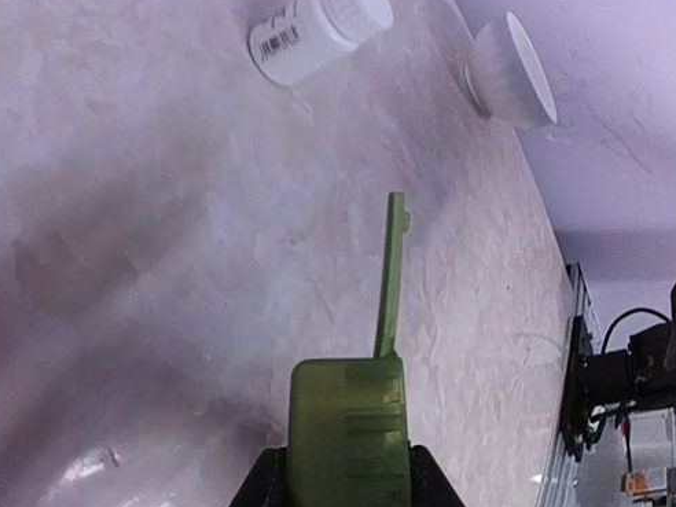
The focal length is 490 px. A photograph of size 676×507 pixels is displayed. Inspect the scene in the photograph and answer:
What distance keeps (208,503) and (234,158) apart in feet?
0.40

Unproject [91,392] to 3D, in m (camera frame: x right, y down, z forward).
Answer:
(-0.067, 0.038, 0.117)

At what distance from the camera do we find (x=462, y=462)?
0.26 m

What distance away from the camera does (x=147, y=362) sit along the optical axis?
133mm

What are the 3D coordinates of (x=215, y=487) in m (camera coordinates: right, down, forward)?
(-0.039, 0.074, 0.139)

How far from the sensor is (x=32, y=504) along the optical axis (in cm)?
9.4

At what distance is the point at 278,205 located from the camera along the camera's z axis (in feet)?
0.63

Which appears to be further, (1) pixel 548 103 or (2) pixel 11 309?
(1) pixel 548 103

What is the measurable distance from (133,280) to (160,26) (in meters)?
0.10

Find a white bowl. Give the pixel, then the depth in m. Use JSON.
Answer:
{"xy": [511, 68], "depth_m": 0.380}

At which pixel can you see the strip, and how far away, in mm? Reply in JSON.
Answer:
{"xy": [348, 452], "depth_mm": 82}

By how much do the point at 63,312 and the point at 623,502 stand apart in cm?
90.8

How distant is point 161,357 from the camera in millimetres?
137

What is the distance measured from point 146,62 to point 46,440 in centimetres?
12.7

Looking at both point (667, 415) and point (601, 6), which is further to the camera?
point (667, 415)

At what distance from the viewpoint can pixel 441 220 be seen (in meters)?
0.31

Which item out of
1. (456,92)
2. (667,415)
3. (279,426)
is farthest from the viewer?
(667,415)

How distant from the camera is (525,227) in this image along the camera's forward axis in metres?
0.47

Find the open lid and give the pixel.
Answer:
[389,280]

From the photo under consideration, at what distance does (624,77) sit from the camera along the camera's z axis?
0.52 m
